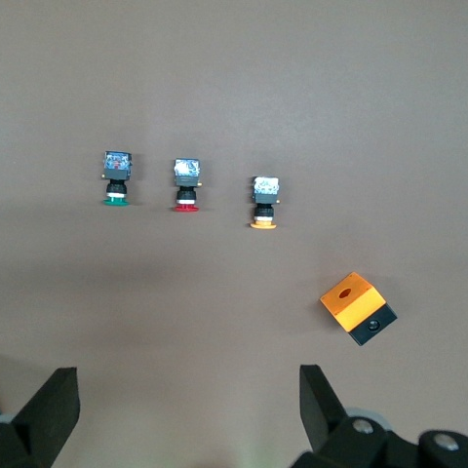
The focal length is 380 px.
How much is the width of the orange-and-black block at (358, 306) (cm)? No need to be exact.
about 9 cm
